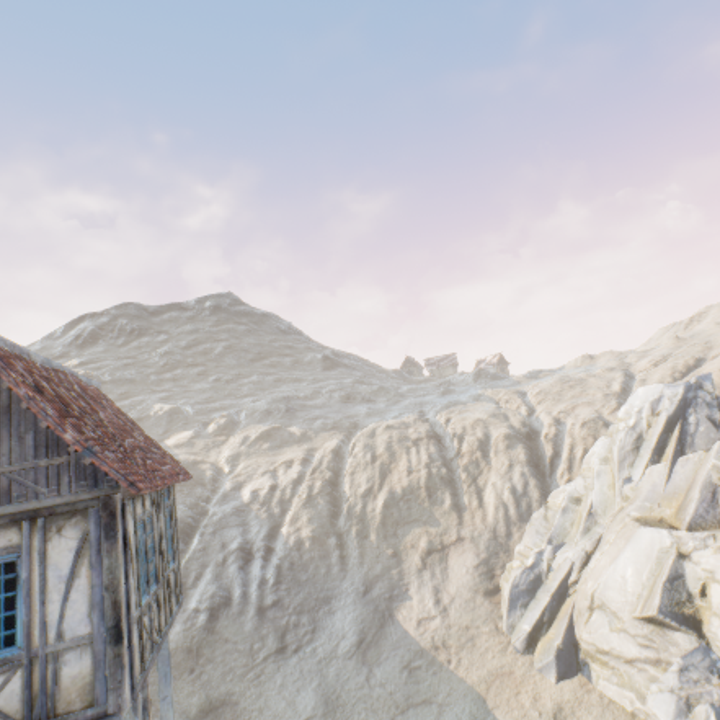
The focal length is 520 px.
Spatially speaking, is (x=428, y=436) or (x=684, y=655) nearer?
(x=684, y=655)

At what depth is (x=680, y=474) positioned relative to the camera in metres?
26.1

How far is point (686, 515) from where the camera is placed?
2406 centimetres

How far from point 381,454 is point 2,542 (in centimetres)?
3981

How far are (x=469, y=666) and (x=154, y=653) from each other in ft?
66.3

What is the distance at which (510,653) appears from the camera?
85.4ft

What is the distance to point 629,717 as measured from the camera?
2098cm

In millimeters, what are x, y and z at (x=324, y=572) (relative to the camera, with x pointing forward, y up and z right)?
(34635, -13148, -2190)

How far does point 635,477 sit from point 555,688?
36.0ft

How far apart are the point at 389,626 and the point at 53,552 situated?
24999 mm

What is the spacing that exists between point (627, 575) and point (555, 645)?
455 centimetres

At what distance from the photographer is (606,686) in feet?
73.9

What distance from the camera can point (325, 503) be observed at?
41415 millimetres

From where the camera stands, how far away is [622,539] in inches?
1024

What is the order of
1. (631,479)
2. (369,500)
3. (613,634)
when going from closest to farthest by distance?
(613,634) < (631,479) < (369,500)

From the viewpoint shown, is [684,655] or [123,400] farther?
[123,400]

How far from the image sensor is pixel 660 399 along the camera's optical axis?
97.6 feet

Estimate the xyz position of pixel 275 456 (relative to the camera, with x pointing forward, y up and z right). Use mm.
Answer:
(52929, -9241, -8246)

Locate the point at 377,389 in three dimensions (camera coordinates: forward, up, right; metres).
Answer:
(78.46, -4.12, 2.78)

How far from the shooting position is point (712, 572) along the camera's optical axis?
21587mm

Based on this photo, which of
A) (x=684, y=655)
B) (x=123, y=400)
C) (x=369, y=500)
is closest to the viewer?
(x=684, y=655)

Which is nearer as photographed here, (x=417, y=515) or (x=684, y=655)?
(x=684, y=655)

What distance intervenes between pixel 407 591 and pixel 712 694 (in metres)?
16.5
